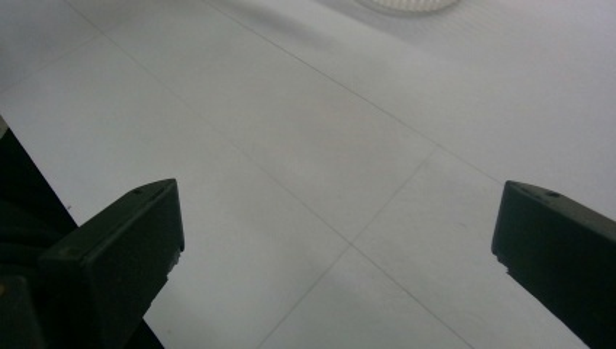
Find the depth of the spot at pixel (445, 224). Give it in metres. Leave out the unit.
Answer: 0.188
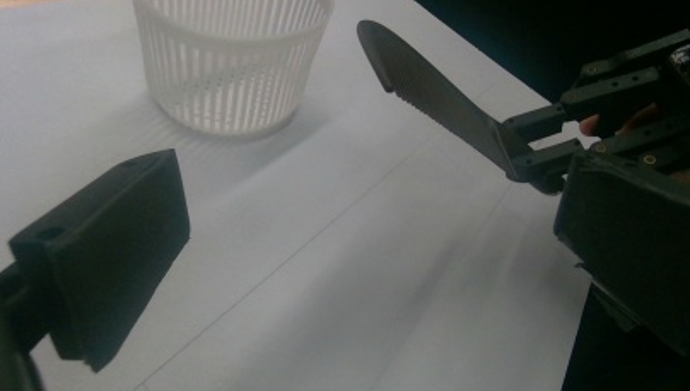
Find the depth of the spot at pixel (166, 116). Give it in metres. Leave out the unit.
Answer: 0.283
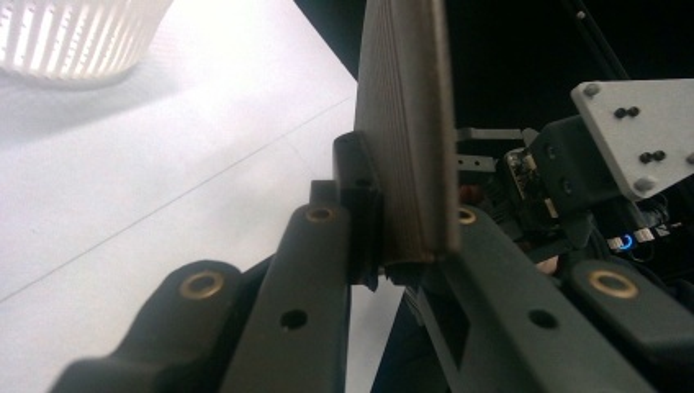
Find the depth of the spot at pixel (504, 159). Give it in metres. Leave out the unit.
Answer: 0.207
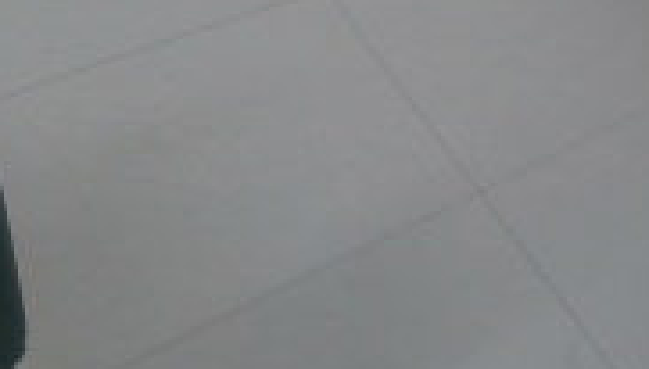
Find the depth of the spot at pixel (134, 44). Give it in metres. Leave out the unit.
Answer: 0.252
